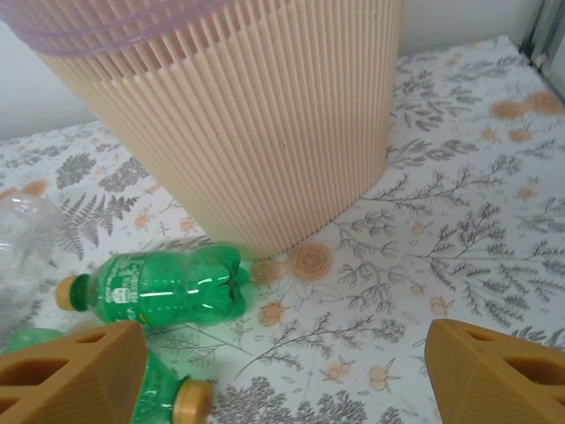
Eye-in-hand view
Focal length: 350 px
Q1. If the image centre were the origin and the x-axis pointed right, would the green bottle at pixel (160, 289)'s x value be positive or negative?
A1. negative

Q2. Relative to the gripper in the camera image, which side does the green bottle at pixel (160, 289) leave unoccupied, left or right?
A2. right

